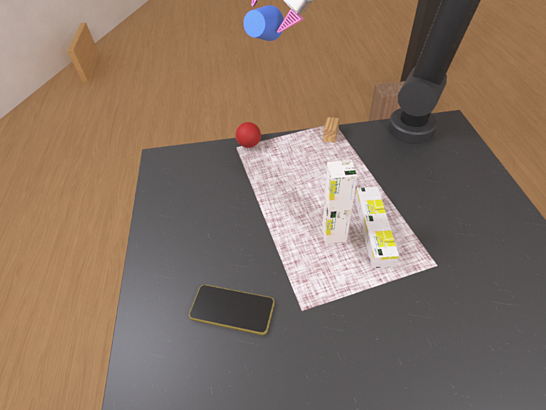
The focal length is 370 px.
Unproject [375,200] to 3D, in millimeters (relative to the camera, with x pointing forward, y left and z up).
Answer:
(783, -216, 9)

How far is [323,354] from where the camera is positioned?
2.043 feet

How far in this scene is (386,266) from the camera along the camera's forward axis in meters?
0.719

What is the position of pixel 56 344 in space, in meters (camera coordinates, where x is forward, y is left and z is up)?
(1.521, 0.883, -0.569)

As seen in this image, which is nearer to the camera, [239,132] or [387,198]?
[387,198]

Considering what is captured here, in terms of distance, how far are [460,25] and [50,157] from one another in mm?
2335

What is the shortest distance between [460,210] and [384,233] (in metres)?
0.208

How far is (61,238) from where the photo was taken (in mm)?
1880

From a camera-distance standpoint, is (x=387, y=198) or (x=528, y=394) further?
(x=387, y=198)

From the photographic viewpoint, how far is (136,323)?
2.220 ft

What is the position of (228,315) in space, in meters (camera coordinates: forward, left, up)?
(0.669, 0.079, -0.198)

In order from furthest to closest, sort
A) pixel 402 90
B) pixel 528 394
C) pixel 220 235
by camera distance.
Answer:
pixel 402 90 > pixel 220 235 > pixel 528 394

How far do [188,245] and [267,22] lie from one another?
59.5 centimetres

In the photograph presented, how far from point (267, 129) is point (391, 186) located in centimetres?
159.1

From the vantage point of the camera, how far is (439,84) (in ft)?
2.815

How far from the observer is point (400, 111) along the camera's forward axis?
0.986 m

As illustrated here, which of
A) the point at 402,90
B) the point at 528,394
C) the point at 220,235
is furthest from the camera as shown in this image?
the point at 402,90

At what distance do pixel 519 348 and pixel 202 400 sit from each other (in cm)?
52.2

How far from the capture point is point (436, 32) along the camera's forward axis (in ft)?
2.525

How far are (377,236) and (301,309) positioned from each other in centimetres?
20.4

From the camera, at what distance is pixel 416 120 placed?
0.926m

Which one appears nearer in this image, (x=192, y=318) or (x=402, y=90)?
(x=192, y=318)

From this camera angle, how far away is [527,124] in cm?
225.7
